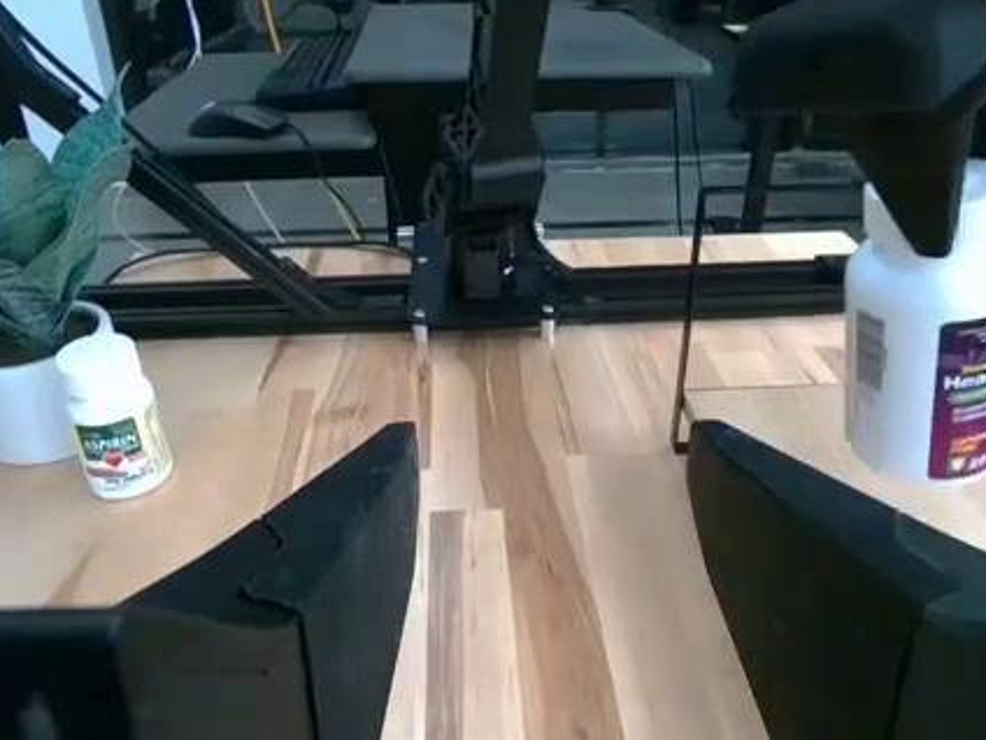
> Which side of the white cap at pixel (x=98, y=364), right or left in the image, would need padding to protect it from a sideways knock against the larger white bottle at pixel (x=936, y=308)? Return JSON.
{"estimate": "right"}
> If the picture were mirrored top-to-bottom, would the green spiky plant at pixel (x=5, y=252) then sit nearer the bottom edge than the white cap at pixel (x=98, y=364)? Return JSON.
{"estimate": "yes"}
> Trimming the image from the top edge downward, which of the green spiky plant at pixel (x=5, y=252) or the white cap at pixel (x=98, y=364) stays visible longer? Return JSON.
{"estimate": "the white cap"}
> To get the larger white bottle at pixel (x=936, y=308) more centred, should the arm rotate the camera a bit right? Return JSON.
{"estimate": "yes"}
